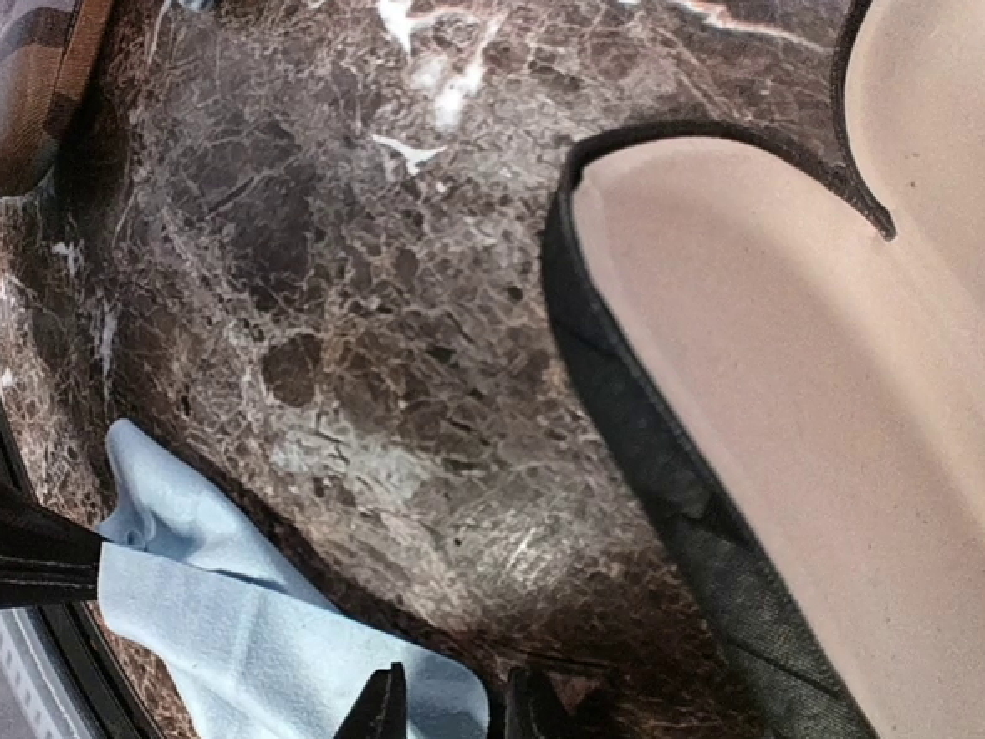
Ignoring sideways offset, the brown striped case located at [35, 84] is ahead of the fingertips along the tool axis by 10 cm.
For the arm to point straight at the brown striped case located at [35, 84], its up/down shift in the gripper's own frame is 12 cm up.
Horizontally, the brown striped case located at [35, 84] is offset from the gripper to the left.
